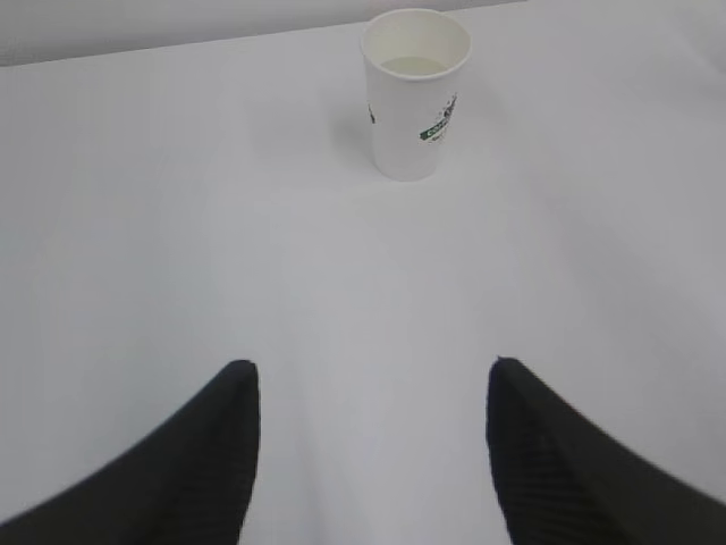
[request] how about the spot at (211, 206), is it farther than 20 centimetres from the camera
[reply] yes
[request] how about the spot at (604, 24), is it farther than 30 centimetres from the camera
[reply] yes
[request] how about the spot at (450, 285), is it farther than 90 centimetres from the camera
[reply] no
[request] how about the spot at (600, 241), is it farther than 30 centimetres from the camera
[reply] yes
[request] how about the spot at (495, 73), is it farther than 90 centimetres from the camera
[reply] no
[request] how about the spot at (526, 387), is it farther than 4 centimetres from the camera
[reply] yes
